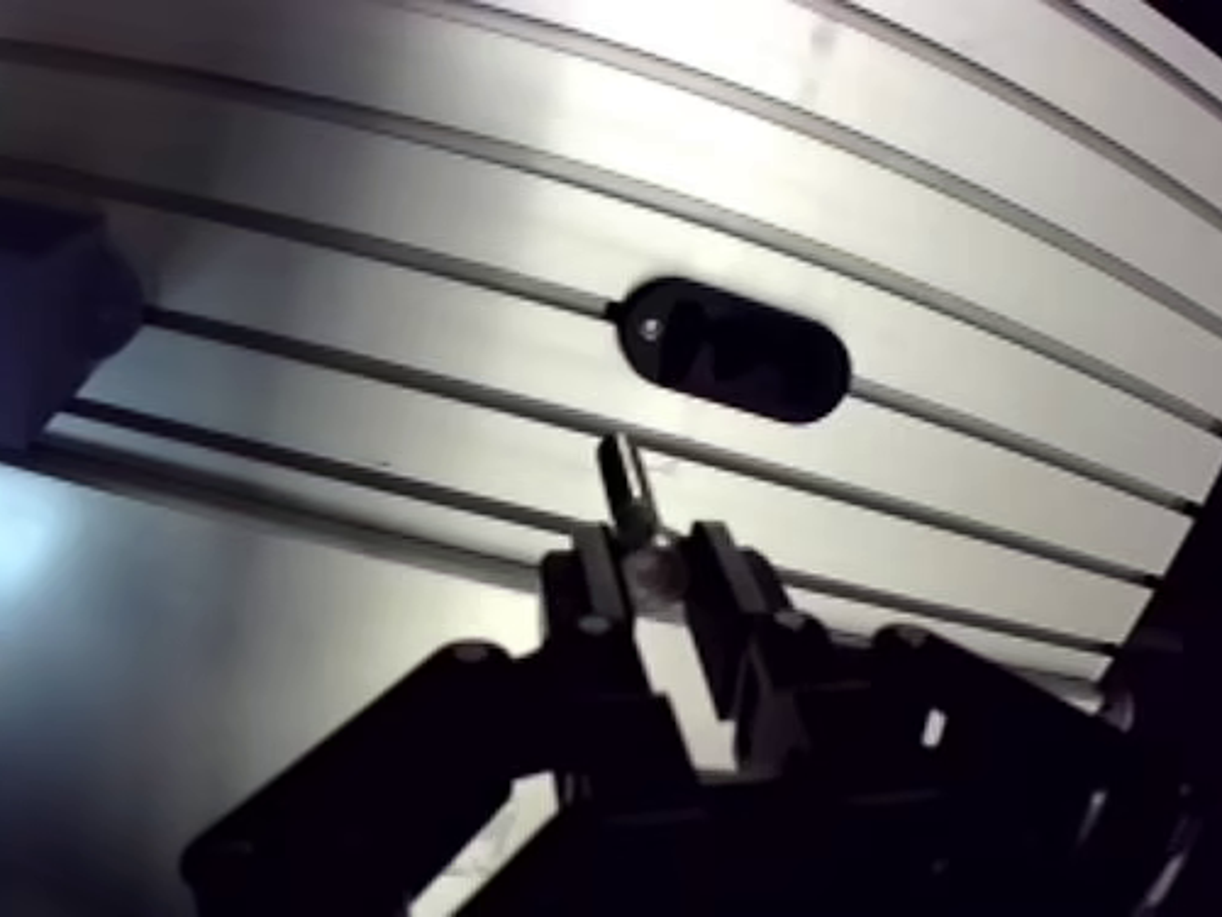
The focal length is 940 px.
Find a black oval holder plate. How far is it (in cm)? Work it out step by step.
Location: (720, 347)
Edge pixels: (713, 400), (745, 297)
Span in pixels = sqrt((745 - 713)^2 + (400 - 297)^2) = 108 px
Actual span: about 4.4 cm
Distance from the camera = focal length * actual span / span in pixels = 940 * 4.4 / 108 = 38.3 cm
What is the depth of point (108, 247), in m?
0.35
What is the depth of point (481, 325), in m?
0.38
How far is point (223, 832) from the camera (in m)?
0.09
